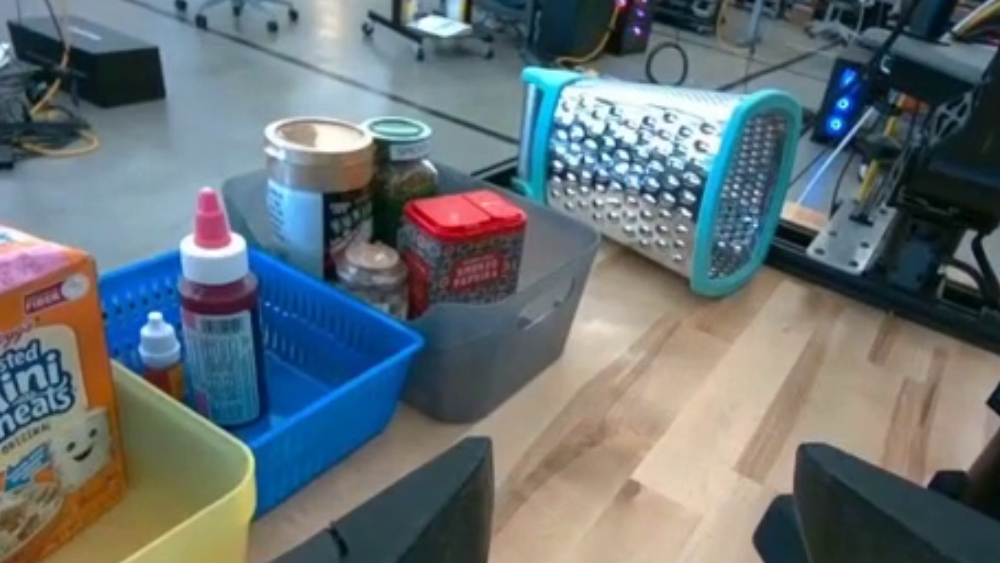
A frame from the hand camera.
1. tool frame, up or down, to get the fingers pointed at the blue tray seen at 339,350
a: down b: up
a
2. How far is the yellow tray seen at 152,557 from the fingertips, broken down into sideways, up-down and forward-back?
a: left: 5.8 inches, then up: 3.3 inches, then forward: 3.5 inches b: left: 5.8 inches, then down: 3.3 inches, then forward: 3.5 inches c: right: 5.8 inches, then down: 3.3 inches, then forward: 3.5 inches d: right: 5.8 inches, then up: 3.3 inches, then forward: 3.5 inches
b
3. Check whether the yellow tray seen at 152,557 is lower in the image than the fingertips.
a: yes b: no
a
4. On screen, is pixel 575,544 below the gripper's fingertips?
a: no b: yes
b
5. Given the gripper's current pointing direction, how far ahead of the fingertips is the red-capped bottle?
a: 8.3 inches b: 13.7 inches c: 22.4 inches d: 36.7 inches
a
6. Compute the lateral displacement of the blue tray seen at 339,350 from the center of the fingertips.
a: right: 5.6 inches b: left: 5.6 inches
b
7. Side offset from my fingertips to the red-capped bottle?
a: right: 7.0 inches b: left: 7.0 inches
b
